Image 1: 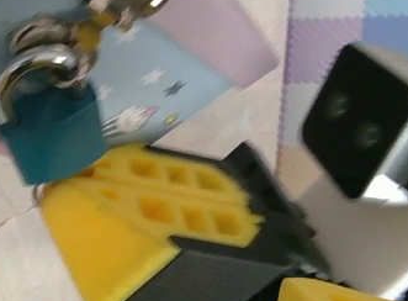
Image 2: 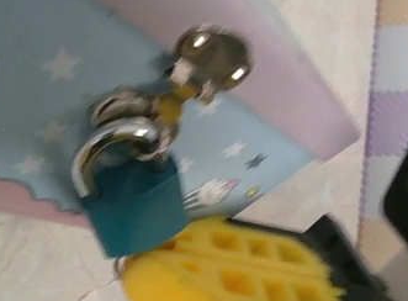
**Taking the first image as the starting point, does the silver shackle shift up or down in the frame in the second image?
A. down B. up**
A. down

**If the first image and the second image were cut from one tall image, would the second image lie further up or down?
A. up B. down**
A. up

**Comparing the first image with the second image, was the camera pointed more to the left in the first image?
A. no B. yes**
A. no

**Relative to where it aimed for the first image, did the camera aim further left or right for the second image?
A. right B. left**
B. left

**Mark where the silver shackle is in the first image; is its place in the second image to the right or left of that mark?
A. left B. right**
B. right

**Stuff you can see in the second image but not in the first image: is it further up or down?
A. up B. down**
A. up

